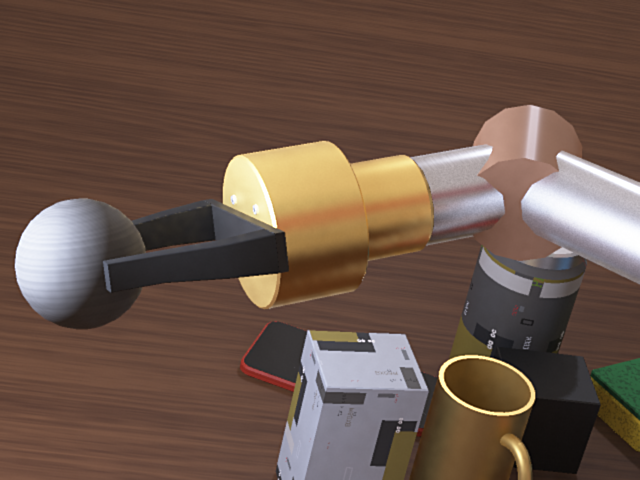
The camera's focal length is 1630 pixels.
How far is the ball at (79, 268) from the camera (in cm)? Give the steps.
Physical span ≈ 6.5 cm
Edges: (74, 328), (85, 199)
Span in the image = √((85 - 74)² + (328 - 199)²) = 129 px
Depth = focal length · physical span / span in the image = 1630 · 6.5 / 129 = 82.1 cm
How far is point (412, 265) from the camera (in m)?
1.468
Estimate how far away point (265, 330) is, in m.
1.320
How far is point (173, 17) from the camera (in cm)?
182.8
